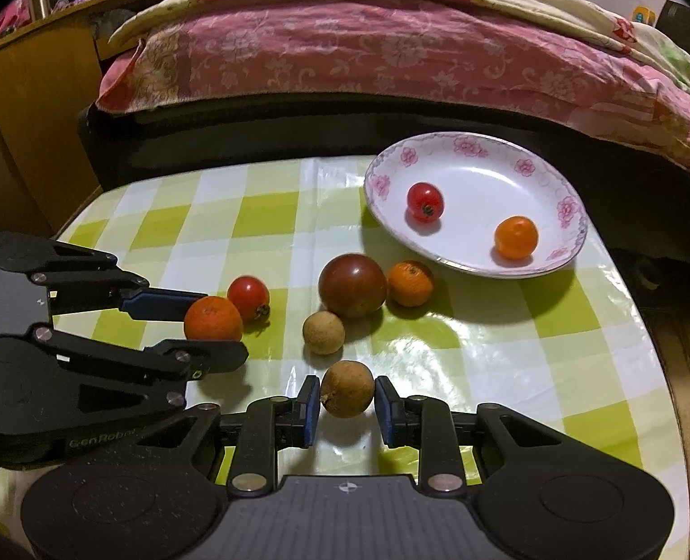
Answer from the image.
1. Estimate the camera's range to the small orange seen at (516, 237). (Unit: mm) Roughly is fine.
210
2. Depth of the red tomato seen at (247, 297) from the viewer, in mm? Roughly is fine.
207
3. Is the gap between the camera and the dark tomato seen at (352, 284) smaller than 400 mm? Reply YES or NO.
YES
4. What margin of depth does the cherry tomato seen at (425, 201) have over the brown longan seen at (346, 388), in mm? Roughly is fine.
108
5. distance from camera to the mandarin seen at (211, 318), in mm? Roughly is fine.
159
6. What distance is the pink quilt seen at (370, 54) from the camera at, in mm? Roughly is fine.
267
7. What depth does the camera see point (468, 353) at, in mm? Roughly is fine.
191
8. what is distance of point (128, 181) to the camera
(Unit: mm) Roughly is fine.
371
